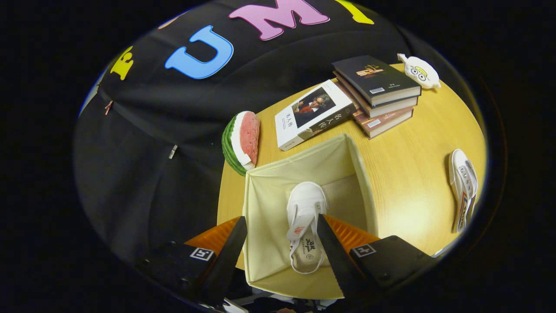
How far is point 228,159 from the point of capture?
19.81 inches

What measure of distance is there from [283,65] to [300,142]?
43.7 centimetres

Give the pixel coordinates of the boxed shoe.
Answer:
(305,208)

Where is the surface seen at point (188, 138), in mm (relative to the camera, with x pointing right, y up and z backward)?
(-645, 190, -812)

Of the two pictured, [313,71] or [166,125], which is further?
[166,125]

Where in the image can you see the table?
[408, 174]

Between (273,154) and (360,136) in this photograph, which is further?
(273,154)

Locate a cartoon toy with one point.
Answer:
[419,71]

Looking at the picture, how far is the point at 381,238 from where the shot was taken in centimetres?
20.7

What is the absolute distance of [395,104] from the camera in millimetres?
226

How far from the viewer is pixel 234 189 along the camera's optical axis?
1.819 feet

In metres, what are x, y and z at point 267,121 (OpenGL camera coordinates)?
(-0.067, 0.203, -0.596)

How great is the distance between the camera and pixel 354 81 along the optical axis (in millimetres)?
267

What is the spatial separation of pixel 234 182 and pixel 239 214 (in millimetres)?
164

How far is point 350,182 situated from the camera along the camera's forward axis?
0.930 feet

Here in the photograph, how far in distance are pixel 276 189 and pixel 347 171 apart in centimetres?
16.4

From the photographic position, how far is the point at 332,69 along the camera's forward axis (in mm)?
507

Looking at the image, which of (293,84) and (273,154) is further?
(293,84)

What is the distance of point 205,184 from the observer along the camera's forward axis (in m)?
0.92

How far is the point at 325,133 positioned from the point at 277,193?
0.24 metres
